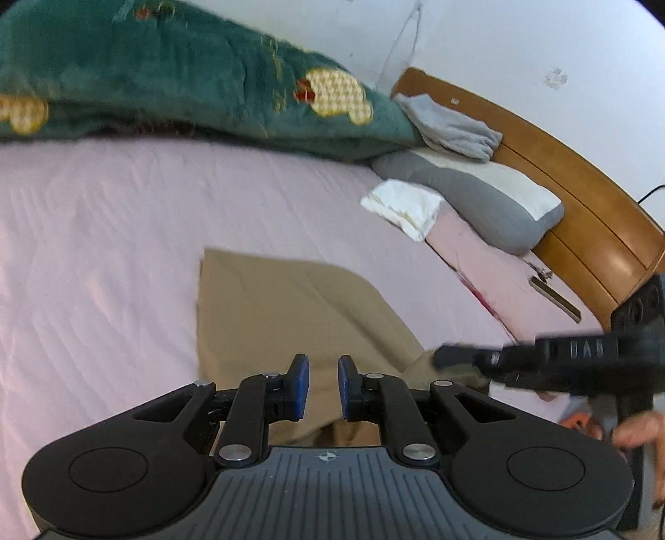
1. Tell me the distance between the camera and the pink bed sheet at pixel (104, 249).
around 283 mm
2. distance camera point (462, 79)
around 1046 mm
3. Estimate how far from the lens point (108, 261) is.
around 273 mm
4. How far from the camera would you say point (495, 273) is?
around 607 mm
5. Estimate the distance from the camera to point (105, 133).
around 483 mm
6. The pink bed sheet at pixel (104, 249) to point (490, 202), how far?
around 812 mm
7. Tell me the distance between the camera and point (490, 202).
around 709 mm
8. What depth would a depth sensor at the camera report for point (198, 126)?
around 632 mm
